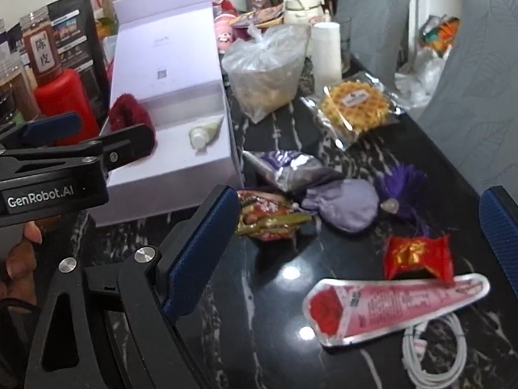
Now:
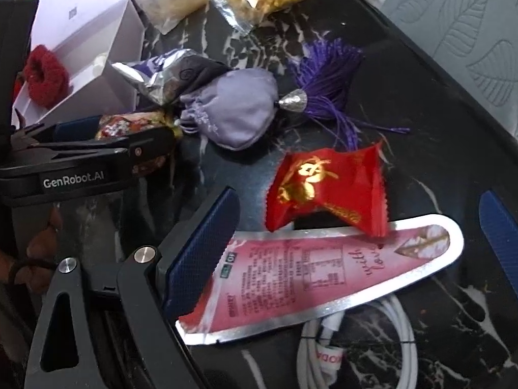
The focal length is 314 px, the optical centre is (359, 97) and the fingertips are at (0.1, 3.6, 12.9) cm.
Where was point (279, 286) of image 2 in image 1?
[392, 308]
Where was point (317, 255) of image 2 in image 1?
[413, 292]
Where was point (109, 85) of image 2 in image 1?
[233, 164]
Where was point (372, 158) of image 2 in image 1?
[442, 243]
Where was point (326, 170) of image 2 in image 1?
[425, 248]
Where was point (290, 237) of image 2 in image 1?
[393, 283]
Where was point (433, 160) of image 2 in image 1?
[471, 246]
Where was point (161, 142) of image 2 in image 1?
[303, 221]
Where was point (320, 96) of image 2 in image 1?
[406, 204]
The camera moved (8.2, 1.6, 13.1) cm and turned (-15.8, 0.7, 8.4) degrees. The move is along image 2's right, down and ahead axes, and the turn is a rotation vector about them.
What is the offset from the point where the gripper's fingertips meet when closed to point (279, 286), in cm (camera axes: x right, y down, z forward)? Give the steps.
Same point in image 1: (392, 308)
Lens distortion: too large to triangulate
Estimated depth: about 12.3 cm
Right of the camera: about -3.7 cm
Down from the camera: about 8.7 cm
Offset = (right, down, depth) - fingertips = (-3.7, 8.7, 12.3) - (0.1, 3.6, 12.9) = (-3.8, 5.1, -0.6) cm
Between the fingers? no
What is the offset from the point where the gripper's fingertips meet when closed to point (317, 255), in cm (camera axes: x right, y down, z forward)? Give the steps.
Same point in image 1: (413, 292)
Lens distortion: too large to triangulate
Estimated depth: about 13.5 cm
Right of the camera: about -2.0 cm
Down from the camera: about 7.5 cm
Offset = (right, down, depth) - fingertips = (-2.0, 7.5, 13.5) - (0.1, 3.6, 12.9) = (-2.1, 3.9, 0.6) cm
Between the fingers? no
